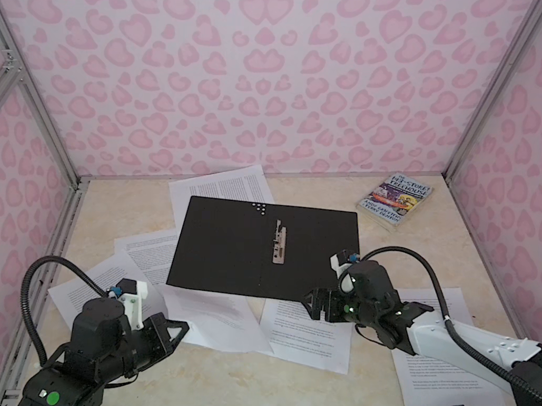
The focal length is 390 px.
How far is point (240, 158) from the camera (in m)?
1.222
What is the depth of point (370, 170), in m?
1.268
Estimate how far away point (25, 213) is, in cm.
103.0
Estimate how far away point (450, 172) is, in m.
1.233
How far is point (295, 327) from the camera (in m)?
0.916
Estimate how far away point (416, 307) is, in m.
0.666
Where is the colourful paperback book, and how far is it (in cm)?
(395, 198), 114.7 cm
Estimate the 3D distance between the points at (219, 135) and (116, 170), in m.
0.357
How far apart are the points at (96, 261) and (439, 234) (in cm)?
93.9
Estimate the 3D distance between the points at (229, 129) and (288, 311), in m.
0.537
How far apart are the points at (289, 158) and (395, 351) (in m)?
0.622
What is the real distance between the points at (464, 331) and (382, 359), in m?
0.355
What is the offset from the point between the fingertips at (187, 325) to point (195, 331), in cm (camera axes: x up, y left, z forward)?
-1.0, -1.4, 0.2
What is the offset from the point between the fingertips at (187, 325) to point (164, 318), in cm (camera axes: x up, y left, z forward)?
3.3, 2.7, -7.7
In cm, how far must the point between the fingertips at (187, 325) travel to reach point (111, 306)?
19.6
